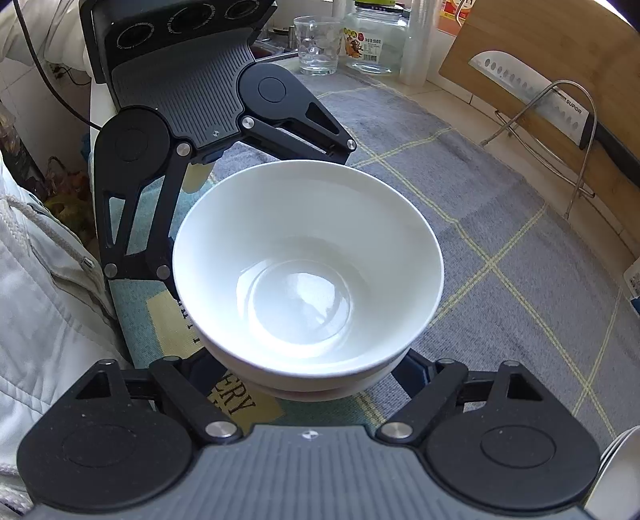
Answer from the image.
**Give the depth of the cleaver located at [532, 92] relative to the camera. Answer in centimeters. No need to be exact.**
24cm.

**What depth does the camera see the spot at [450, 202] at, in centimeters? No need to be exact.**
26cm.

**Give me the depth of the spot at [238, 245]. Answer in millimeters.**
140mm.

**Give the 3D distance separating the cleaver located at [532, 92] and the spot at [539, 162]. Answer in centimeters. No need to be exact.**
12cm.

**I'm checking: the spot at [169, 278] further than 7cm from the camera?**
Yep.

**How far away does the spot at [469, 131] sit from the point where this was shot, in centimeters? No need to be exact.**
34cm.

